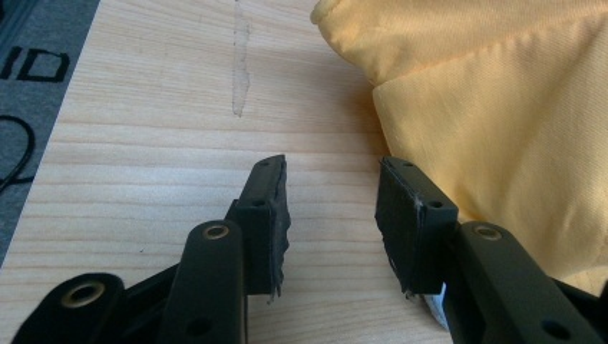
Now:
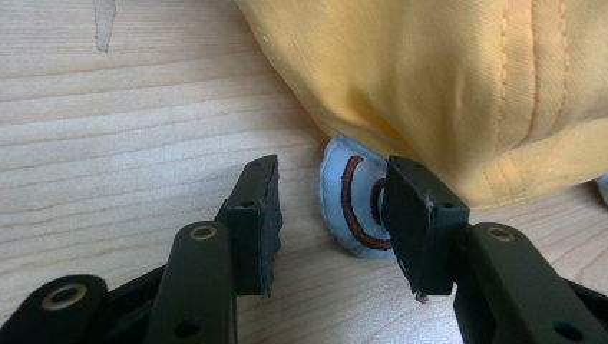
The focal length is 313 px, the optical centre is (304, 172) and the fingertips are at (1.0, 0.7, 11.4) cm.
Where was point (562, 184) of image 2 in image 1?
out of view
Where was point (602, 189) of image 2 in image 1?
out of view
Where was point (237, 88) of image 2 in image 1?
[342, 163]
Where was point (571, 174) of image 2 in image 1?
out of view
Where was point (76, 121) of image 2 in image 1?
[214, 171]
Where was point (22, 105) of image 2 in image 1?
[173, 152]
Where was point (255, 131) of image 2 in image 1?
[356, 203]
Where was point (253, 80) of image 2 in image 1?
[355, 158]
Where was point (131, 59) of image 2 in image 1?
[259, 125]
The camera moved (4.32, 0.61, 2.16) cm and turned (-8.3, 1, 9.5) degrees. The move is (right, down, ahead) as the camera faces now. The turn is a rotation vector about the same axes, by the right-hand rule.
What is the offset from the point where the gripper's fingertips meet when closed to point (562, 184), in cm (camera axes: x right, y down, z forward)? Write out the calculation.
Match in image 1: out of view, so can't triangulate
Depth by eye ≈ 12.2 cm
Right of the camera = (x − centre x) × depth ÷ focal length = (562 − 304) × 12.2 ÷ 313 = 10.1 cm
Down from the camera = (y − centre y) × depth ÷ focal length = (184 − 172) × 12.2 ÷ 313 = 0.5 cm
From the fingertips = (right, down, depth) − fingertips = (10.1, 0.5, 12.2) − (1.0, 0.7, 11.4) = (9.1, -0.2, 0.8) cm
Between the fingers? no
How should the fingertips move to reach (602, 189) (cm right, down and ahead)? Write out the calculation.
Match in image 1: out of view, so can't triangulate
Depth by eye ≈ 14.0 cm
Right of the camera ≈ 13.5 cm
Down from the camera ≈ 0.8 cm
From the fingertips = (right, down, depth) − fingertips = (13.5, 0.8, 14.0) − (1.0, 0.7, 11.4) = (12.5, 0.1, 2.6) cm
Between the fingers? no
